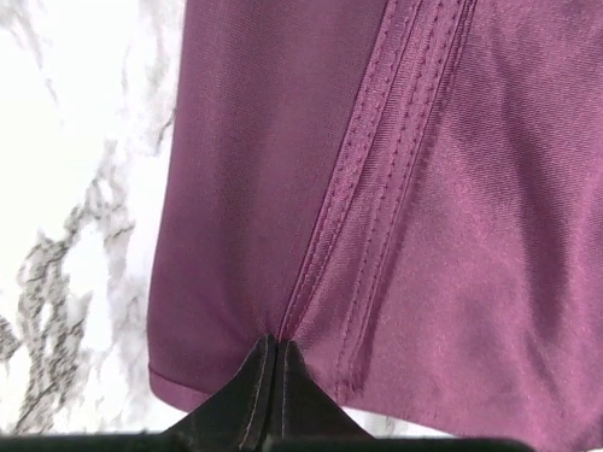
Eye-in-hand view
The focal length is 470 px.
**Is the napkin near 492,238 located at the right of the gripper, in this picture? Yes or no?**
yes

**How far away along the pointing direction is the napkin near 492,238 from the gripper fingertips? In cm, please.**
Around 3.3 centimeters to go.

